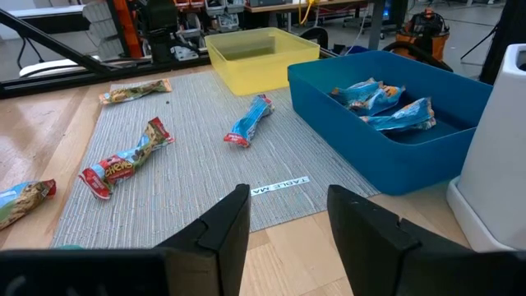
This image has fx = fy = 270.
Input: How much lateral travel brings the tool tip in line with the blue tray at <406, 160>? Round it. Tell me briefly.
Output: Best guess: 5 in right.
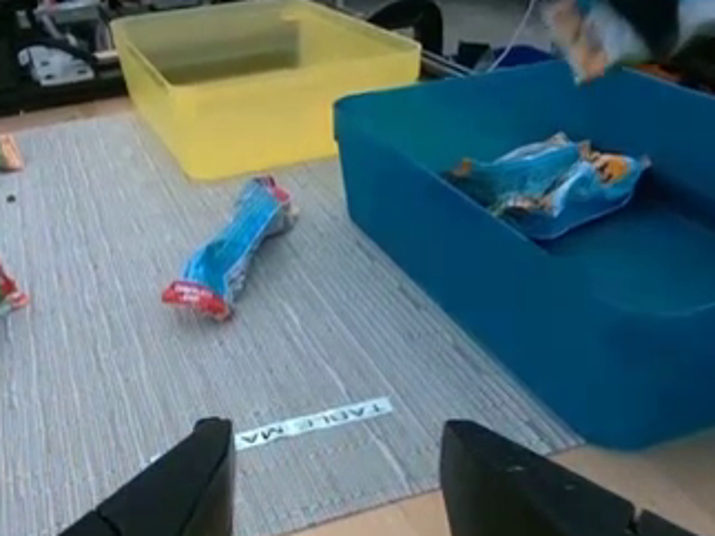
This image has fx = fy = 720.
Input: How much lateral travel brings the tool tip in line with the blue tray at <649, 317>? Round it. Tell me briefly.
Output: Best guess: 4 in right.
